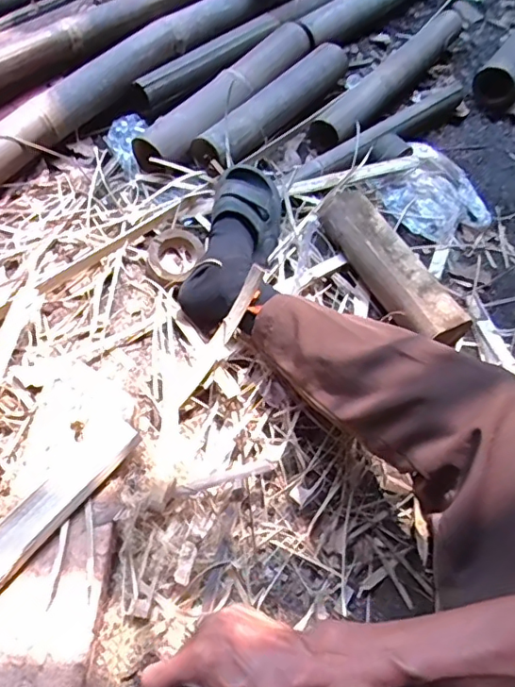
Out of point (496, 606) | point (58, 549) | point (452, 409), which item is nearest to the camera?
point (496, 606)

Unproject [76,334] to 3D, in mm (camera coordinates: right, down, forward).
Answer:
(-260, -13, 782)

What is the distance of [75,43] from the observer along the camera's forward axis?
962mm

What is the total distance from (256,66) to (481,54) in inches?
22.25

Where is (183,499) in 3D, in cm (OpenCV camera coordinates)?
(-8.8, 18.5, 64.3)

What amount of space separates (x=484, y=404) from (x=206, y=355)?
14.90 inches

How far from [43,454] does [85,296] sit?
0.851ft

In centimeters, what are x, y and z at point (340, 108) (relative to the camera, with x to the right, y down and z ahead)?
(15.9, -44.8, 103.4)

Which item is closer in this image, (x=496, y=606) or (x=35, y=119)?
(x=496, y=606)

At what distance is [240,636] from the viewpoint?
374 mm

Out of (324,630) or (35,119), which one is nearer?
(324,630)

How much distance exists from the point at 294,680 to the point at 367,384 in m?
0.306

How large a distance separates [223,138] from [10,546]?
665mm

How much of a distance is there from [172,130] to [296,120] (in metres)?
0.258

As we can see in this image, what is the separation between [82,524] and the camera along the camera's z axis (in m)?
0.605

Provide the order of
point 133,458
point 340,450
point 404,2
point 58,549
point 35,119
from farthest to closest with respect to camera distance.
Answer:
point 404,2, point 35,119, point 340,450, point 133,458, point 58,549

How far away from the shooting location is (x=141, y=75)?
1005mm

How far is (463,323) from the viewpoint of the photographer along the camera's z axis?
29.67 inches

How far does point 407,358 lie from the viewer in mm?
573

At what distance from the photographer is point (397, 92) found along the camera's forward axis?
105.6 cm

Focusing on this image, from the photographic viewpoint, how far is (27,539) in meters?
0.577

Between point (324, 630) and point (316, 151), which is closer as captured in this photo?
point (324, 630)

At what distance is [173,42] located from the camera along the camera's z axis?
1.038m
